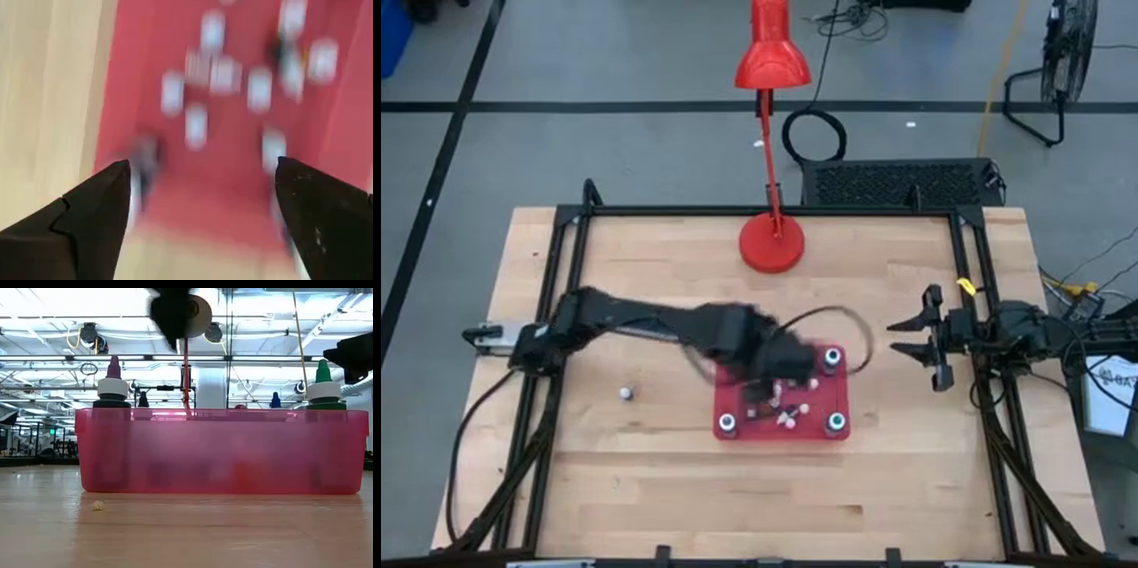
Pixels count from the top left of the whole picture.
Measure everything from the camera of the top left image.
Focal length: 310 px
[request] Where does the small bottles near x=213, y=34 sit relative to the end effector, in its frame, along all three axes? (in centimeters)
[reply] Right 2.4 centimeters, then up 2.9 centimeters, then forward 17.1 centimeters.
